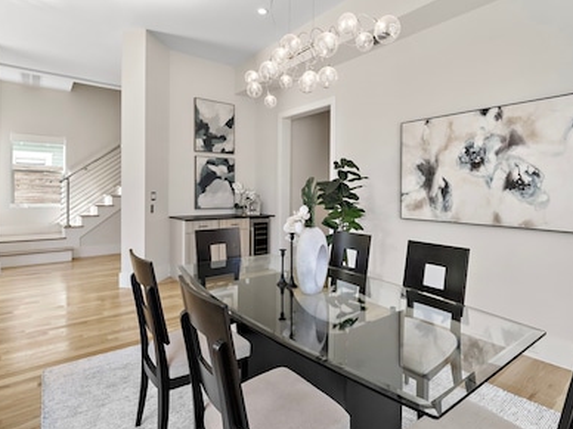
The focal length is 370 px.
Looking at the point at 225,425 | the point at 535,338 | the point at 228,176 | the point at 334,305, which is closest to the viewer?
the point at 225,425

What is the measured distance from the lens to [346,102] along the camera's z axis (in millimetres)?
4272

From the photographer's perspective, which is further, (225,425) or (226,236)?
(226,236)

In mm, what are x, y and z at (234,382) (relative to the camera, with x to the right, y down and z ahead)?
(-151, 492, 1121)

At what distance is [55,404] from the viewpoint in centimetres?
227

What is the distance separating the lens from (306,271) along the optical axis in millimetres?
2015

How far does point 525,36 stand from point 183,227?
4.14 meters

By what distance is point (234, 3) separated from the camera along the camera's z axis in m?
3.78

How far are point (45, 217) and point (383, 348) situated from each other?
25.0 feet

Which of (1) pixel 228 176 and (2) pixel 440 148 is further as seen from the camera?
(1) pixel 228 176

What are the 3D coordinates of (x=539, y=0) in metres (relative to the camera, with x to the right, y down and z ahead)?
(1.89, -1.60, 2.59)

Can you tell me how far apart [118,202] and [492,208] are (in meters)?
6.73

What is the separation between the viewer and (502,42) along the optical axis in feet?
9.24

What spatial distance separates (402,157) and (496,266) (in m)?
1.31

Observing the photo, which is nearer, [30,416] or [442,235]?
[30,416]

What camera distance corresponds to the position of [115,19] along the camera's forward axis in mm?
4226

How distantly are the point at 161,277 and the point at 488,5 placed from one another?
15.7 feet

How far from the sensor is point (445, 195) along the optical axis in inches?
128

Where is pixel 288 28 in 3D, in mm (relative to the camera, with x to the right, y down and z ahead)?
(35, -2277, 4376)

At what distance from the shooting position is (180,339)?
6.58 ft

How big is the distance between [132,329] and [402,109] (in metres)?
3.31

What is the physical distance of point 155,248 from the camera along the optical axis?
16.2 ft

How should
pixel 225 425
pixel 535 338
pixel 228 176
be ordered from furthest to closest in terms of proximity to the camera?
1. pixel 228 176
2. pixel 535 338
3. pixel 225 425
